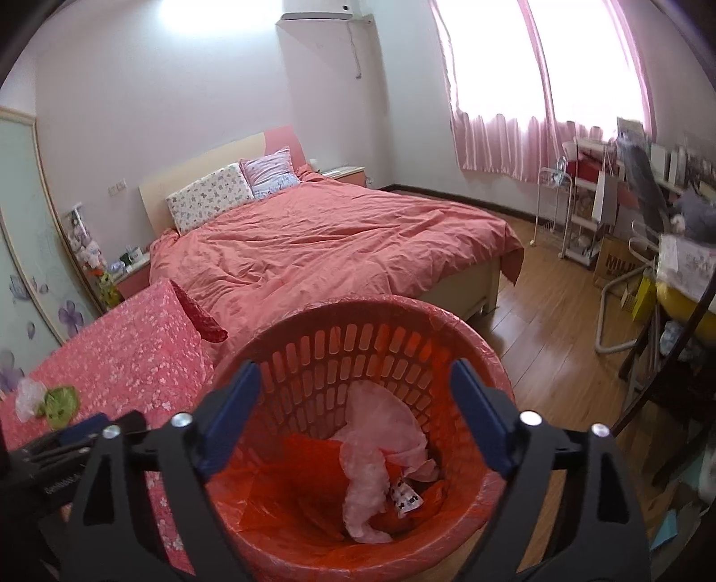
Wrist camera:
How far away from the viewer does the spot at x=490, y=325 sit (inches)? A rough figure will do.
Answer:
It's about 45 in away.
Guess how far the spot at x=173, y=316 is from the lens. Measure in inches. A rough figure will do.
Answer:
Roughly 15 in from the viewpoint.
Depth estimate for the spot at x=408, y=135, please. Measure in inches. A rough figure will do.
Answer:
Looks like 100 in.
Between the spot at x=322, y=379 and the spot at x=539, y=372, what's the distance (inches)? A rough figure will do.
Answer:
approx 38 in
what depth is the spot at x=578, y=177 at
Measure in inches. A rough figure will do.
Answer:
The spot at x=578, y=177 sits about 43 in away.
